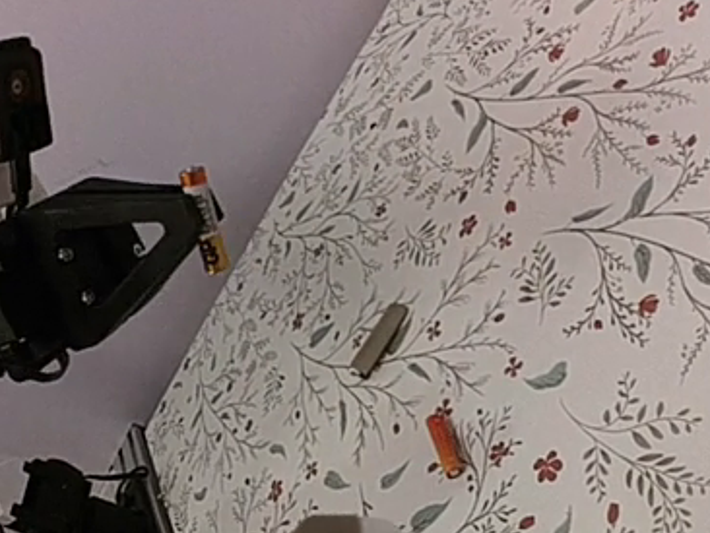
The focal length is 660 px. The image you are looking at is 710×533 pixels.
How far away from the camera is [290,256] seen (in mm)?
686

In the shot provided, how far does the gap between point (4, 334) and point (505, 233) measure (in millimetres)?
303

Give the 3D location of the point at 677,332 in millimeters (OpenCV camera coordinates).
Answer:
(152, 30, 285)

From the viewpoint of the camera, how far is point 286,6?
0.819m

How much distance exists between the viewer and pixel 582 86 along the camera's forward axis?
0.424 m

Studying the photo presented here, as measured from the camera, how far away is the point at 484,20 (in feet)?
1.918

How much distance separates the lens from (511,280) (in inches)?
15.65

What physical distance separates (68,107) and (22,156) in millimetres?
518

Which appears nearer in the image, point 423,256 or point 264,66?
point 423,256

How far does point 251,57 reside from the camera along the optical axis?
0.814m

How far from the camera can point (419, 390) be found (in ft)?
1.372

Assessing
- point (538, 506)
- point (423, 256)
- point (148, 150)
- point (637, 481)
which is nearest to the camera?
point (637, 481)

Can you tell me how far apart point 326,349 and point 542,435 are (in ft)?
0.809

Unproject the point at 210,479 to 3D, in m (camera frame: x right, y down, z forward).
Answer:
(-0.135, 0.201, 0.591)

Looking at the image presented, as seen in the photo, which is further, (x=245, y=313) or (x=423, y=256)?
(x=245, y=313)

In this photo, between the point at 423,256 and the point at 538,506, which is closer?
the point at 538,506

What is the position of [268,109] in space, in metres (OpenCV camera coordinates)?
(-0.110, -0.204, 0.837)

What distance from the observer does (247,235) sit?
86.3cm

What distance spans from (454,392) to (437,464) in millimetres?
45

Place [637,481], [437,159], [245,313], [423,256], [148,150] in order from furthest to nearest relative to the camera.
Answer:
[148,150] → [245,313] → [437,159] → [423,256] → [637,481]

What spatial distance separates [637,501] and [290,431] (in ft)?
1.038

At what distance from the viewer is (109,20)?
730 millimetres

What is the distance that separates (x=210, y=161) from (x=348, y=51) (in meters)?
0.241
